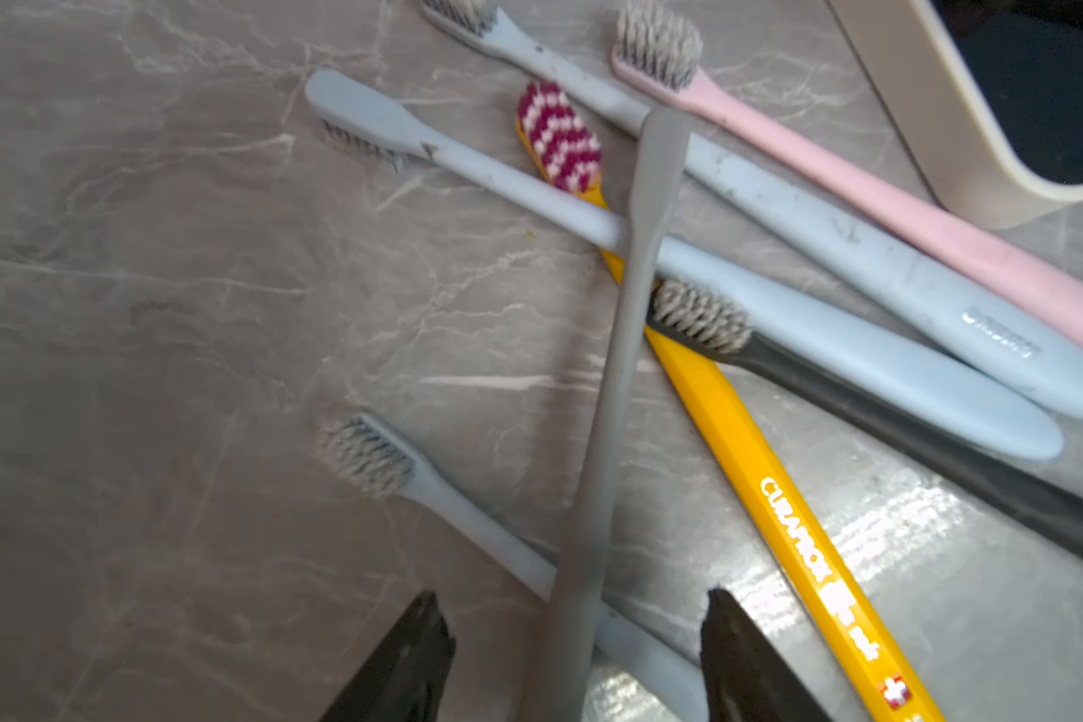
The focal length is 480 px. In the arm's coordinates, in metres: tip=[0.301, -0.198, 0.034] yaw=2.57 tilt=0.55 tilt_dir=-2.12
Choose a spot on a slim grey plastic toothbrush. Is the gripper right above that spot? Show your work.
Slim grey plastic toothbrush: pixel (635, 281)
Going straight down, the gripper lands at: (578, 575)
Gap right in the picture: about 0.013 m
Gap up in the picture: about 0.063 m
Picture right, in the arm's axes = (cos(yaw), sin(yaw)) = (cos(2.57), sin(2.57)) = (-0.841, 0.541)
Picture up, in the arm's axes = (-sin(yaw), cos(yaw)) = (-0.541, -0.841)
Move = gap right * picture right + gap up * picture up = 0.013 * (-0.841, 0.541) + 0.063 * (-0.541, -0.841) = (-0.045, -0.046) m
Goal = tip + move = (0.301, -0.198) + (-0.045, -0.046) = (0.256, -0.244) m
Length of the move = sqrt((-0.045)^2 + (-0.046)^2) = 0.064 m
Lined up (within 0.02 m)? 0.064 >= 0.02, so no
